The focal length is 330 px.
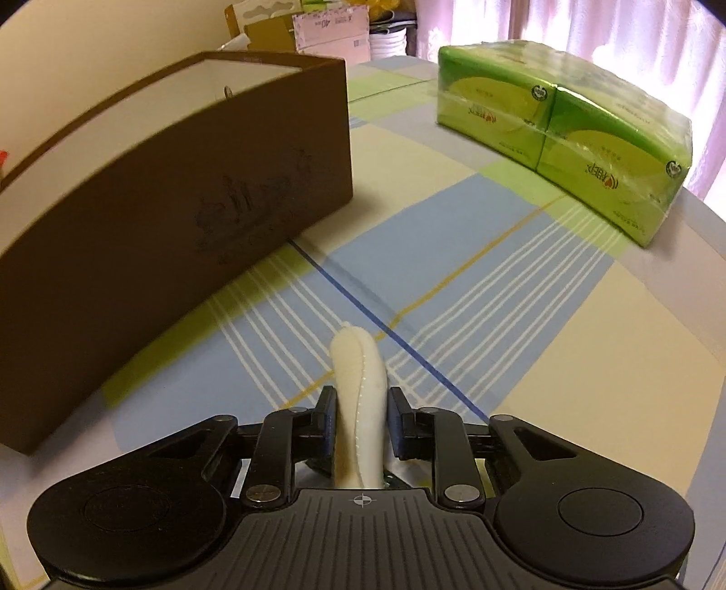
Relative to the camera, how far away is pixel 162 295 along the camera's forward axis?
18.1cm

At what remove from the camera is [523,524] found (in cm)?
4.5

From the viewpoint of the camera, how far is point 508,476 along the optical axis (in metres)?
0.066

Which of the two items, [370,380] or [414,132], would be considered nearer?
[370,380]

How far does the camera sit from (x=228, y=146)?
0.498 feet

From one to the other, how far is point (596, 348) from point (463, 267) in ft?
0.335

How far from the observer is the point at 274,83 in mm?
144

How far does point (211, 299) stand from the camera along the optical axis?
0.207 metres

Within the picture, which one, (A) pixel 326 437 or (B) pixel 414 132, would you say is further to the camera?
(B) pixel 414 132

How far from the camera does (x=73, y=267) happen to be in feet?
0.404

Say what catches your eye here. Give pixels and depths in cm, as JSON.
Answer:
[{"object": "brown box", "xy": [182, 182], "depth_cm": 14.6}, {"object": "checked tablecloth", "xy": [522, 327], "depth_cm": 18.3}]

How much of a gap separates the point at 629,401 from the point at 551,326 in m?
0.071

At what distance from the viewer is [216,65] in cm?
26.8

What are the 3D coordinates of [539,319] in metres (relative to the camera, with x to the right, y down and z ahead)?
(0.111, 0.003, 0.185)

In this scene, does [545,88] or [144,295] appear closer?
[144,295]

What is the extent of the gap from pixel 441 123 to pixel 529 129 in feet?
0.353

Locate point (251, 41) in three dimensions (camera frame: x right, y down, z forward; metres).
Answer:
(-0.365, -0.939, 0.841)

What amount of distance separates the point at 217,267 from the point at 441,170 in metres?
0.201
